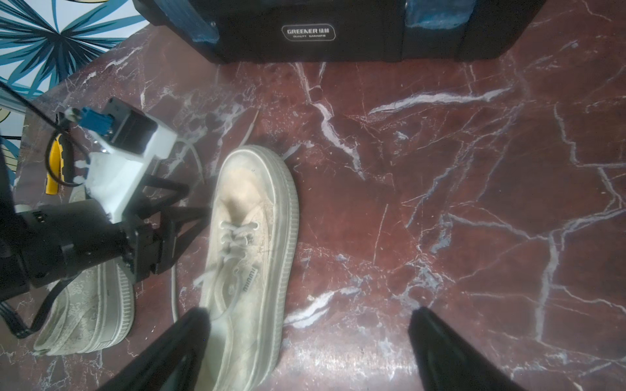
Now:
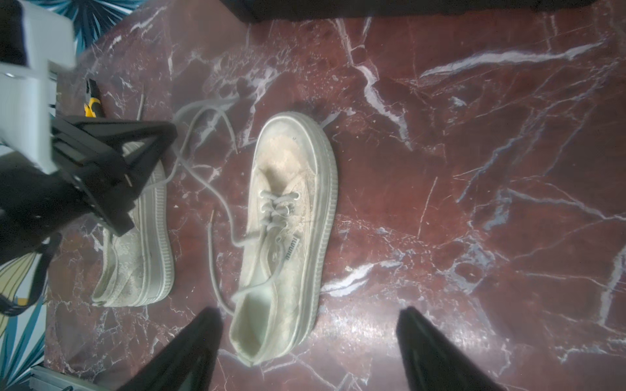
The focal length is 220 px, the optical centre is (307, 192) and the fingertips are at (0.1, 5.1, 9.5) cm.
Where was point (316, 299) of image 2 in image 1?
[279, 332]
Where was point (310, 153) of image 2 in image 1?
[268, 184]
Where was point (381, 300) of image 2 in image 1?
[342, 329]
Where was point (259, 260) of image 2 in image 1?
[213, 293]
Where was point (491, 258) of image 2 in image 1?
[439, 280]
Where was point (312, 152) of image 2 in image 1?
[270, 183]
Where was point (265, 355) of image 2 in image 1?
out of view
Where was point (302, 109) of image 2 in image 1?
[265, 142]
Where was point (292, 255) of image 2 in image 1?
[250, 287]
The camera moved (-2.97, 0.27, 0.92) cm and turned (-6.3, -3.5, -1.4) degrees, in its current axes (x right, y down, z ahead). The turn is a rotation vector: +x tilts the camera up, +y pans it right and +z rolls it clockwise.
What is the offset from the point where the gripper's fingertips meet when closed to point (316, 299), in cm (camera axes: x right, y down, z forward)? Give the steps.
In image 1: (279, 332)
Lens distortion: small
Corrected for the turn = (279, 332) rotated by (6.3, 3.5, 1.4) degrees = (291, 299)
Shift in x = 291 - 316 = -25 px
Pixels from centre = 291 - 307 = -16 px
Depth = (focal length * move right - pixels from centre * move ahead) / shift = (220 * (-2.97) - (-16) * 0.92) / (-25) = (-653.4 - (-14.72)) / (-25) = -638.68 / (-25) = 25.5 cm
Right of the camera ~ 1.1 cm
Down from the camera ~ 11.6 cm
Offset = (right, down, depth) - fingertips = (1.1, 11.6, 25.5) - (0.1, 5.1, 9.5) = (1.0, 6.5, 16.0) cm
Between the fingers? no
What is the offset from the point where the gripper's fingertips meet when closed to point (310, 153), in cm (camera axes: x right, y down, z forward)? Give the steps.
In image 1: (268, 184)
Lens distortion: small
Corrected for the turn = (268, 184) rotated by (6.3, 3.5, 1.4) degrees = (282, 159)
Shift in x = 282 - 310 = -28 px
Pixels from centre = 282 - 307 = -25 px
Depth = (focal length * move right - pixels from centre * move ahead) / shift = (220 * (-2.97) - (-25) * 0.92) / (-28) = (-653.4 - (-23)) / (-28) = -630.4 / (-28) = 22.5 cm
Right of the camera ~ 0.3 cm
Down from the camera ~ -3.7 cm
Offset = (right, down, depth) - fingertips = (0.3, -3.7, 22.5) - (0.1, 5.1, 9.5) = (0.2, -8.8, 13.0) cm
Between the fingers? no
